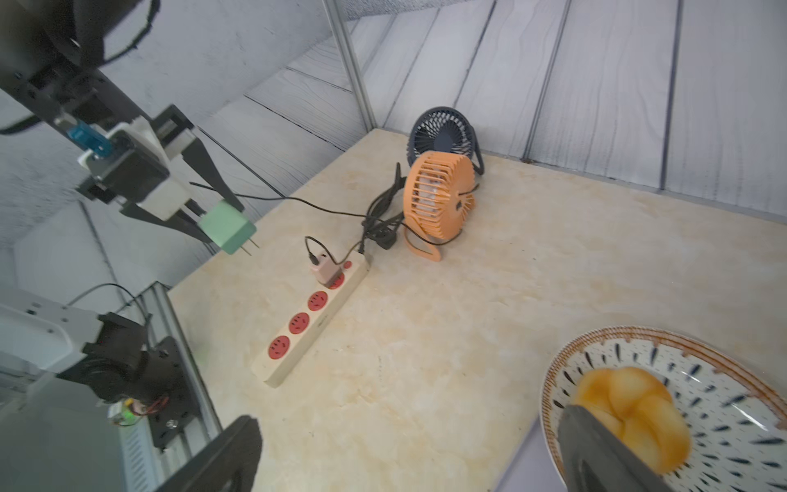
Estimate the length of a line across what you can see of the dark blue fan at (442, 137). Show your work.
Actual span ≈ 12.7 cm
Edges: (410, 134), (477, 142)
Span in pixels = √((477 − 410)² + (142 − 134)²) = 67 px
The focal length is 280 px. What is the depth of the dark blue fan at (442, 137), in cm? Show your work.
Depth = focal length × actual span ÷ span in pixels = 280 × 12.7 ÷ 67 = 53.1 cm
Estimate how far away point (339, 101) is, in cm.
79.1
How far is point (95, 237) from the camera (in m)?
0.586
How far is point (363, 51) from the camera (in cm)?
78.4
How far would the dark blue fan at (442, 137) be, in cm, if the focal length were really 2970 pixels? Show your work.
Depth = focal length × actual span ÷ span in pixels = 2970 × 12.7 ÷ 67 = 563.0 cm
